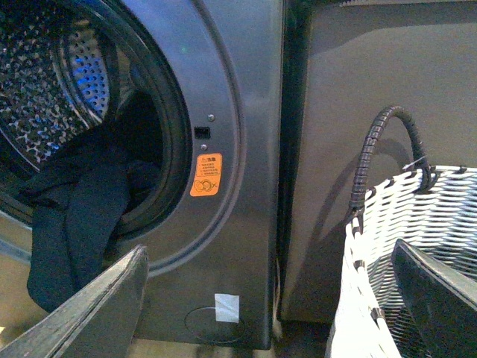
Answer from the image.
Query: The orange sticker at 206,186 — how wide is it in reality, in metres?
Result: Something like 0.032 metres.
